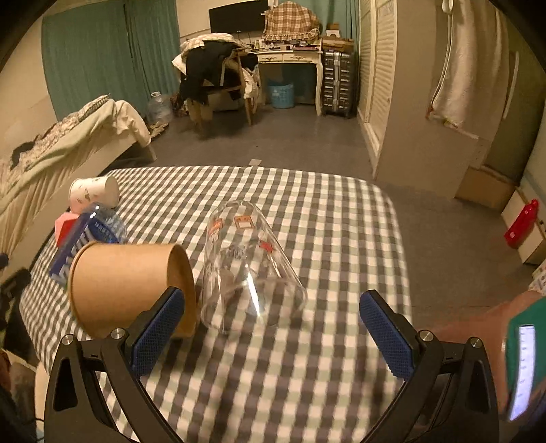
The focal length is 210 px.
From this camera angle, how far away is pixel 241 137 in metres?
1.629

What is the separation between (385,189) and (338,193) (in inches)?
39.62

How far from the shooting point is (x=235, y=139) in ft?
5.261

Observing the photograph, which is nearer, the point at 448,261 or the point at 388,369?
the point at 388,369

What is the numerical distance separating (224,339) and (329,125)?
1.984m

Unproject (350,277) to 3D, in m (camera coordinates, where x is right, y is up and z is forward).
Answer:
(0.072, -0.046, 0.182)

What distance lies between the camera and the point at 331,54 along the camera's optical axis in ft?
4.624

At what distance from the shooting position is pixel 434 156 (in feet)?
2.853

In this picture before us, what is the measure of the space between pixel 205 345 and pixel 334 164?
1319 millimetres

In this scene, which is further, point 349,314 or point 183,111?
point 183,111

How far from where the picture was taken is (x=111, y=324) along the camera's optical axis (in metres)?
0.102

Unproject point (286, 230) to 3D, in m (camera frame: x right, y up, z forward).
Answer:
(0.015, -0.002, 0.226)

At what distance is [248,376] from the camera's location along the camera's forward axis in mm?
129

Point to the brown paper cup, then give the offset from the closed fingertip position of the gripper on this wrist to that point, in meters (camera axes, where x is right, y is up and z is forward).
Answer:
(126,283), offset (-0.094, 0.002, -0.023)

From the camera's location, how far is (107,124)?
91.4 cm

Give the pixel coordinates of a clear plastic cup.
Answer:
[245, 265]

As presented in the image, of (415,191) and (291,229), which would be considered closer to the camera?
(291,229)

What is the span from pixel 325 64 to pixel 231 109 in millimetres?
1174

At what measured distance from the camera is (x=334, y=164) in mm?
1275
